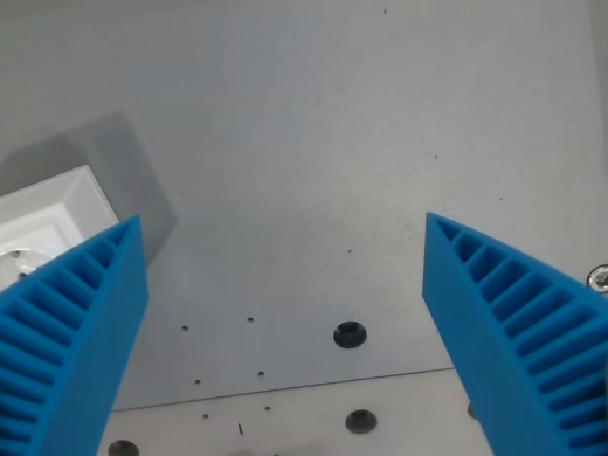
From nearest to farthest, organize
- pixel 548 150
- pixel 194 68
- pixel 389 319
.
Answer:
pixel 194 68
pixel 548 150
pixel 389 319

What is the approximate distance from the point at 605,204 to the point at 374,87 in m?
0.132

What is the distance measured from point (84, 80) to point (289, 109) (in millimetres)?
94

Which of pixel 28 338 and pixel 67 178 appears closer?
pixel 28 338

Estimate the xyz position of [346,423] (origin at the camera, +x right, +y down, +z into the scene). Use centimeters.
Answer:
(2.5, 11.4, 41.4)

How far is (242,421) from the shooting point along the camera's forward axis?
16.15 inches

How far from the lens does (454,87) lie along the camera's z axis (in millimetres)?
330

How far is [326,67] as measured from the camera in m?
0.323

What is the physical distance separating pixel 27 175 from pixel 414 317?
212 millimetres

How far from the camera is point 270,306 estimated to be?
0.378 metres

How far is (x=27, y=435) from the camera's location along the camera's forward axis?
3.73 inches

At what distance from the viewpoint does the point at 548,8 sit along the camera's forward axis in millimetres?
317

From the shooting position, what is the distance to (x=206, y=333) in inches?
15.11

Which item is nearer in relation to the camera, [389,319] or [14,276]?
[14,276]

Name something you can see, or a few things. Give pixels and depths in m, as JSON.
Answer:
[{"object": "grey table", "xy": [289, 117], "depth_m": 0.333}, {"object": "white socket", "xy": [27, 228], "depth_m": 0.300}, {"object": "screw", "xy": [602, 278], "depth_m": 0.379}]

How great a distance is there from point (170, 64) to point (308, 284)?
133 mm

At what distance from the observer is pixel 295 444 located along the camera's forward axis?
0.419 metres

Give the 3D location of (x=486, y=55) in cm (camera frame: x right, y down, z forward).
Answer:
(8.3, -7.8, 32.4)
